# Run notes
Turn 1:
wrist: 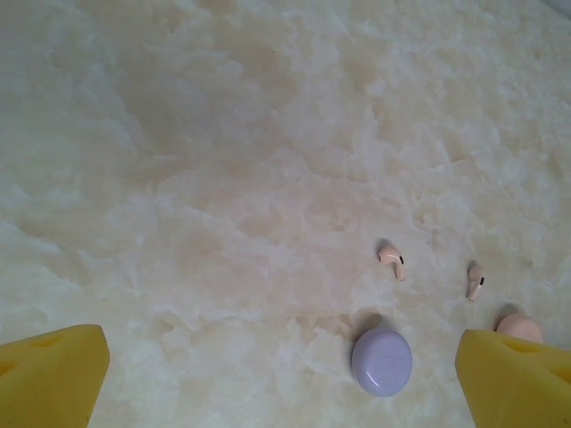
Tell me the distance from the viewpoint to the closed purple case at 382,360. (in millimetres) 254
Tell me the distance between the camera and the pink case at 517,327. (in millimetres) 318
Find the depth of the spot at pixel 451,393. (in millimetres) 301
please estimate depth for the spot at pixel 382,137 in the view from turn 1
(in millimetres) 308
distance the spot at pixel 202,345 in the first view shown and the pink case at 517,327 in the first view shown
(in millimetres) 285
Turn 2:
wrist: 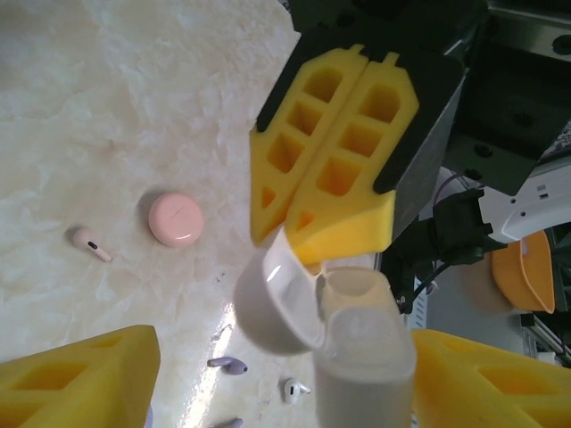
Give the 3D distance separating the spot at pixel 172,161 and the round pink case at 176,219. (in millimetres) 70
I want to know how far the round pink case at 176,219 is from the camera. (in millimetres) 304
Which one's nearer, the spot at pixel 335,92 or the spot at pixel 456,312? spot at pixel 335,92
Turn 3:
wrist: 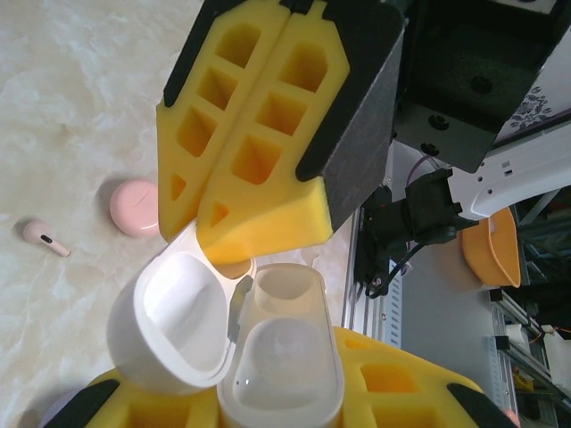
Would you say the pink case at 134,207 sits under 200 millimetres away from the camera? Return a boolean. False
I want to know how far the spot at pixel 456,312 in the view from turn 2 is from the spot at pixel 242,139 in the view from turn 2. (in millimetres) 481
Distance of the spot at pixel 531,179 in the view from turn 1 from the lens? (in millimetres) 386
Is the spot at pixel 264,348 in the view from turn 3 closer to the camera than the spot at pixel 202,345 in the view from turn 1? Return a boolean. True
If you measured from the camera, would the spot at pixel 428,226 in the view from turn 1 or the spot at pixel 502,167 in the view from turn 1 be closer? spot at pixel 428,226 in the view from turn 1
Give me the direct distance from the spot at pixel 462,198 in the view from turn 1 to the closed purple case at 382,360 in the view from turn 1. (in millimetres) 180
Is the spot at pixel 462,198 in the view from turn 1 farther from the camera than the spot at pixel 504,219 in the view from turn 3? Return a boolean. False
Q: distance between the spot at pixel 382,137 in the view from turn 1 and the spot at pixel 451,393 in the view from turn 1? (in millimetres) 231
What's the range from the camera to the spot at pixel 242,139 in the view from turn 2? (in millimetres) 408
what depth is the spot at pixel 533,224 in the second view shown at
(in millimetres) 392
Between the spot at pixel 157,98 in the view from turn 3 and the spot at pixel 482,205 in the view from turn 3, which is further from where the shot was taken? spot at pixel 482,205 in the view from turn 3
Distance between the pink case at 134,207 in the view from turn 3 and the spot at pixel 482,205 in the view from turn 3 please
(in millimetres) 374
